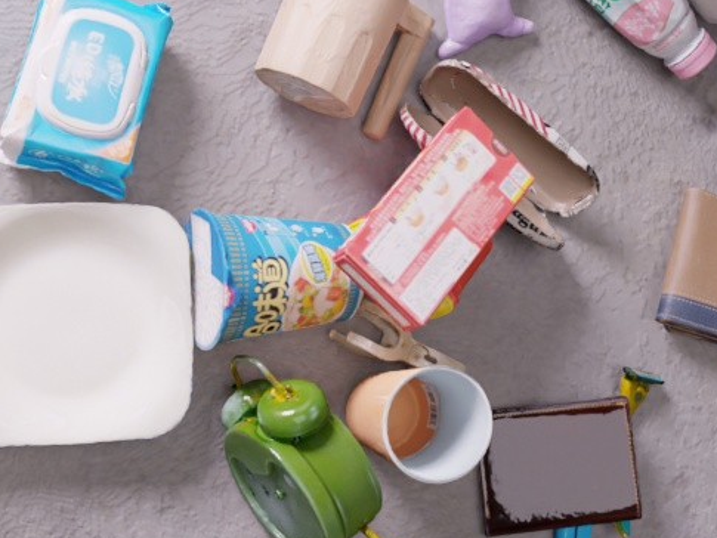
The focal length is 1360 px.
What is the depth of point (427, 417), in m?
0.920
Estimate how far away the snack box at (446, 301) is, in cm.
99.5
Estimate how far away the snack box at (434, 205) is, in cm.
94.2
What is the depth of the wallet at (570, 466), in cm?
103.8
